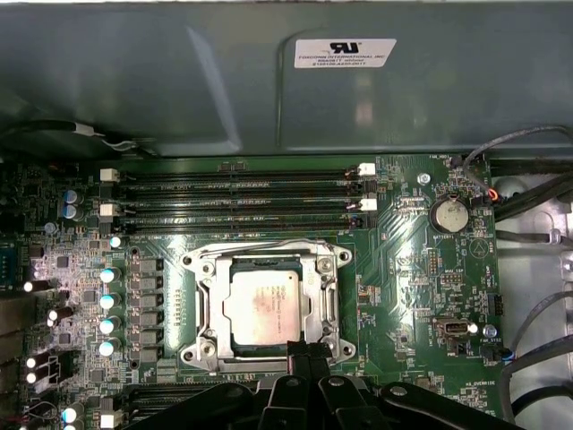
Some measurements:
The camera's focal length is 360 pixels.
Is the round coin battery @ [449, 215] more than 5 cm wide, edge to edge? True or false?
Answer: false
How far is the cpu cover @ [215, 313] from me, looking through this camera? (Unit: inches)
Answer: The cpu cover @ [215, 313] has a depth from the camera of 8.0 in.
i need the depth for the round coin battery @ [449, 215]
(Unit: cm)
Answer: The distance from the camera to the round coin battery @ [449, 215] is 21.3 cm.
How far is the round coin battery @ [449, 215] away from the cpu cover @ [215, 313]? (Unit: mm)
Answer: The estimated distance from the cpu cover @ [215, 313] to the round coin battery @ [449, 215] is 151 mm.
